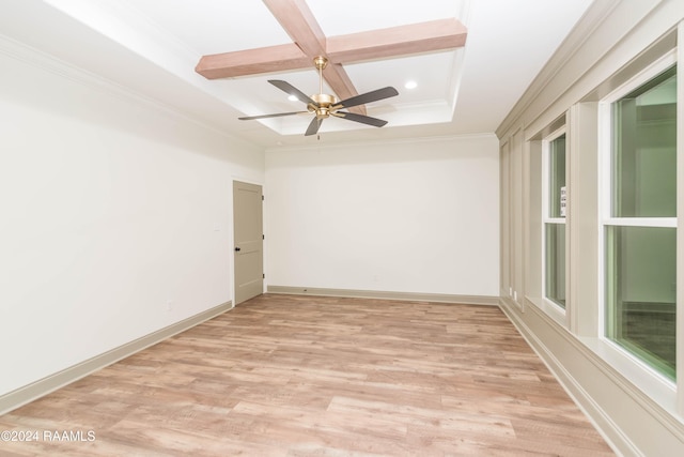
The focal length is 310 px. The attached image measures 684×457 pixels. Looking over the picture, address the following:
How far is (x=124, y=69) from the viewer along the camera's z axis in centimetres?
276

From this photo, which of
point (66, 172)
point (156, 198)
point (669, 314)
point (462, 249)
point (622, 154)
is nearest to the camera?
point (669, 314)

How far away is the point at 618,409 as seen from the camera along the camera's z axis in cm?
187

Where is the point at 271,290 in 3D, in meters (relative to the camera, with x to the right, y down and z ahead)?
(-1.37, 1.21, 6.05)

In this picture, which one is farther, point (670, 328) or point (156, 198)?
point (156, 198)

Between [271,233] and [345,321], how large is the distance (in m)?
2.51

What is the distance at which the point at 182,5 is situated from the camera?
7.73ft

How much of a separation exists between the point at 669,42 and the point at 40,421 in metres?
4.49

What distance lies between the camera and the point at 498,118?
418 centimetres

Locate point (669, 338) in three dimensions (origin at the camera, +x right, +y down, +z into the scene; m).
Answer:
(1.94, 0.65, 1.83)

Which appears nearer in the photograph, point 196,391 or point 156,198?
point 196,391

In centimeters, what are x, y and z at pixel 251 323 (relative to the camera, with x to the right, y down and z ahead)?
(-124, 130, 425)

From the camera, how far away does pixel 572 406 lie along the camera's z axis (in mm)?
2275

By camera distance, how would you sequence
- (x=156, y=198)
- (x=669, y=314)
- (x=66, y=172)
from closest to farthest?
1. (x=669, y=314)
2. (x=66, y=172)
3. (x=156, y=198)

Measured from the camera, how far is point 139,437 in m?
2.02

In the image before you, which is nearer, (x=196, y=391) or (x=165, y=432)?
(x=165, y=432)

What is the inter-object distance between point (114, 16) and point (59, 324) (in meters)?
2.53

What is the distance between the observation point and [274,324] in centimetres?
420

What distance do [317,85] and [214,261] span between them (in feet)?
9.40

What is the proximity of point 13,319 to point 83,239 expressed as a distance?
781mm

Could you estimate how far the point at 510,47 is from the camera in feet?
7.92

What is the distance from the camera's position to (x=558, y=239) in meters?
3.21

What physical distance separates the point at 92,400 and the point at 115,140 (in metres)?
2.37
